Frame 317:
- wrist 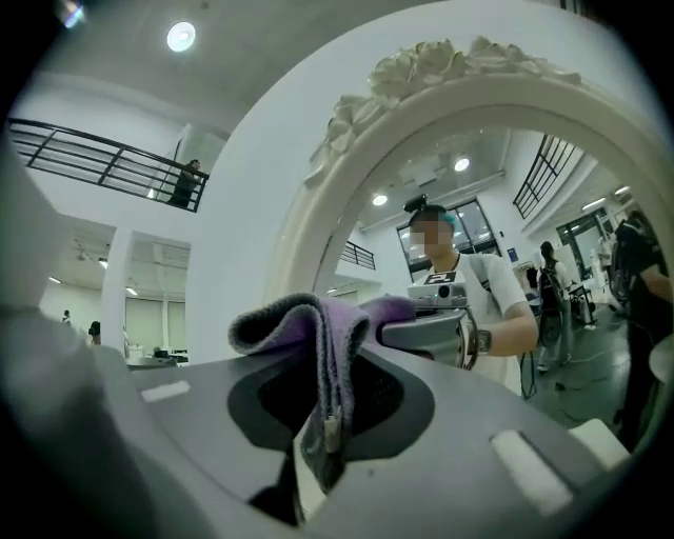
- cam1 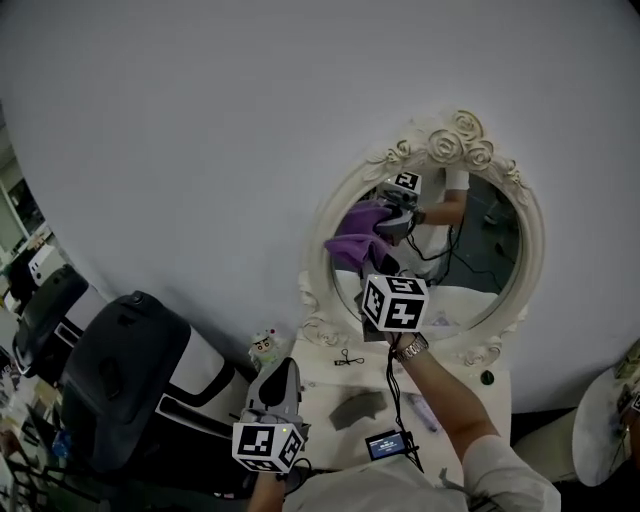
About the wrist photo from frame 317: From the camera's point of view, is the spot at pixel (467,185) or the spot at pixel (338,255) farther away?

The spot at pixel (467,185)

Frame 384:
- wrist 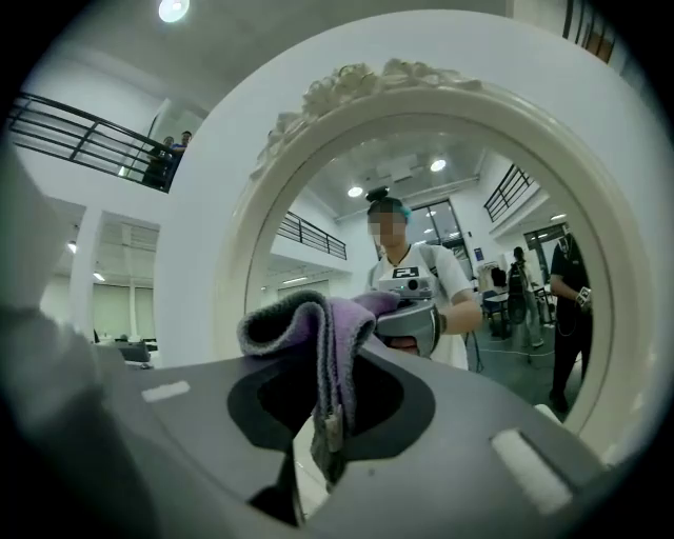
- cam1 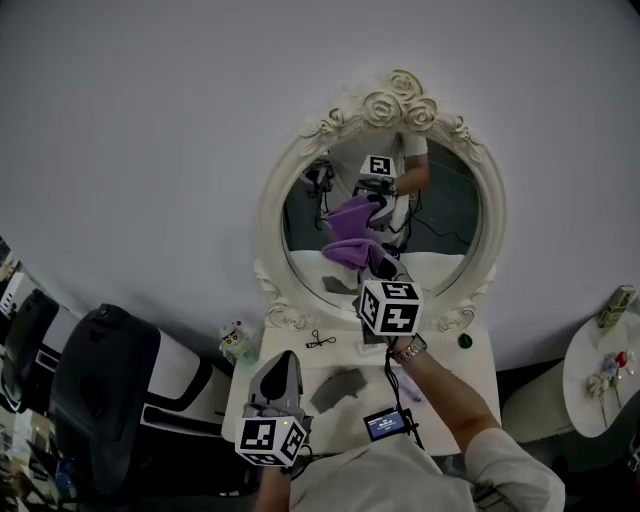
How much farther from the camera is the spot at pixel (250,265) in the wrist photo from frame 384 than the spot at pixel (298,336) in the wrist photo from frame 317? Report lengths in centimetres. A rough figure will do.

13cm

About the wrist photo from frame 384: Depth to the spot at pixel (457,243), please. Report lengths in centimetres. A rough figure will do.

507cm

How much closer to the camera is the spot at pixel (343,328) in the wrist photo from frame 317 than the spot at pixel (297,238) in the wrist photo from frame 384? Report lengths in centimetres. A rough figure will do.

404cm

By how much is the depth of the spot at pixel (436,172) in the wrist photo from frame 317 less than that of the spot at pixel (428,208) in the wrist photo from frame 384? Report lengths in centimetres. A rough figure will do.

152cm

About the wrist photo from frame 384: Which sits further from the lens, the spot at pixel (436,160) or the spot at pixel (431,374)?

The spot at pixel (436,160)

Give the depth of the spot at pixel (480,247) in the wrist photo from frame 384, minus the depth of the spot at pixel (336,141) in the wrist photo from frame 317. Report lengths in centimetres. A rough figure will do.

439cm

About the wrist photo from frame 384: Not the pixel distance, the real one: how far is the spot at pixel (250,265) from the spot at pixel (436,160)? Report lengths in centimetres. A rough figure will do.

615cm

